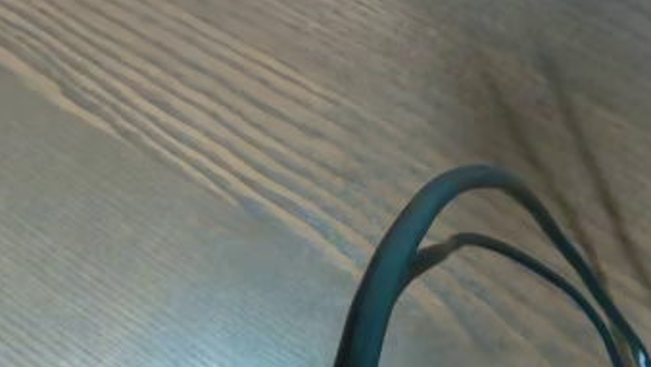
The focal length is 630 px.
Relative to the camera, the spot at pixel (221, 122) sits at a depth of 34.4 cm.
The camera depth at the spot at pixel (400, 341) is 31.7 cm.
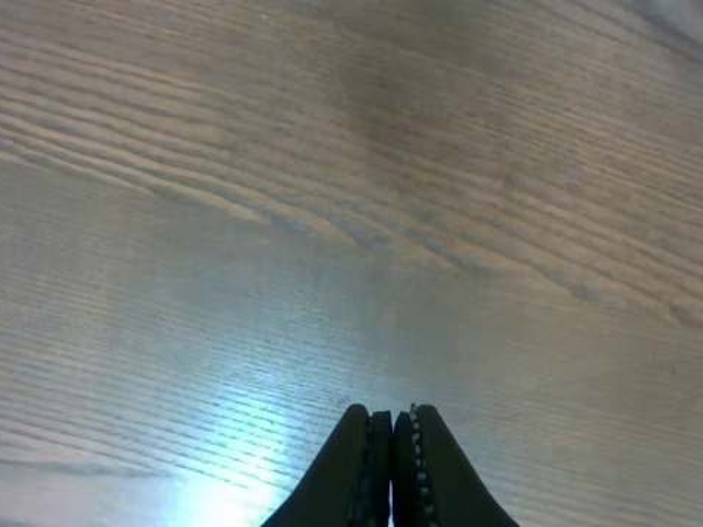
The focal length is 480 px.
Relative to the camera, the spot at pixel (574, 453) sits at a depth of 33.7 cm.
The camera depth at the spot at pixel (399, 324) is 33.2 cm.
